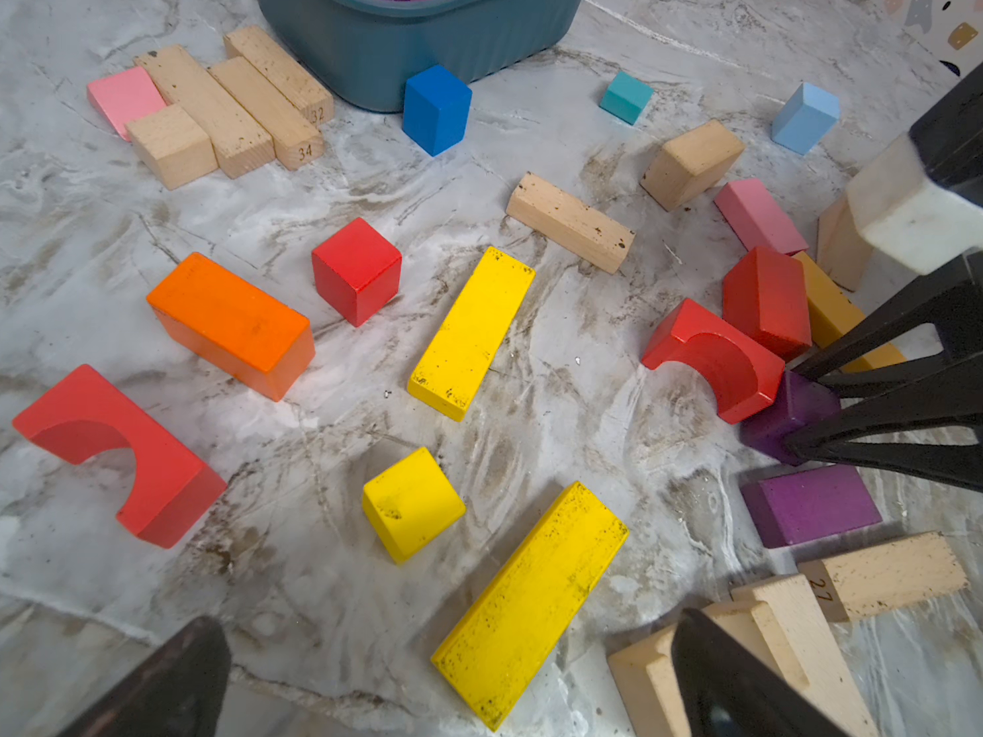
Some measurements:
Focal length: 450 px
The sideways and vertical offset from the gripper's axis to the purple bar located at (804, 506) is 16 cm to the right and 5 cm down.
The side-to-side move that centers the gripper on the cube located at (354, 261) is 4 cm to the left.
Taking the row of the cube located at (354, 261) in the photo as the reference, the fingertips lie below it.
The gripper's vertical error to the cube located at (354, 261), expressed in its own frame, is 4 cm up.
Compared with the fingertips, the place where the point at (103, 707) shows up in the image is lower.
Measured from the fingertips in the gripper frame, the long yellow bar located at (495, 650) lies 2 cm to the right, 6 cm down and 4 cm forward.
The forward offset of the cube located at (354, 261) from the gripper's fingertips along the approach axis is 14 cm.
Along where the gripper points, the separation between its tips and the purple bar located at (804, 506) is 10 cm.
